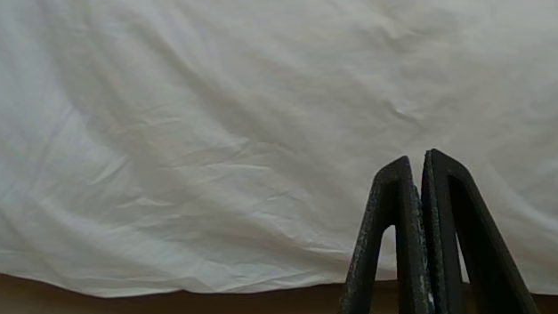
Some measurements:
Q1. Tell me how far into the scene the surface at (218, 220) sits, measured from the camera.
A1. It's 667 mm away.

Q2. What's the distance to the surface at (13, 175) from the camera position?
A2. Close to 674 mm.

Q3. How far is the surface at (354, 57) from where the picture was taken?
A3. Depth: 571 mm.

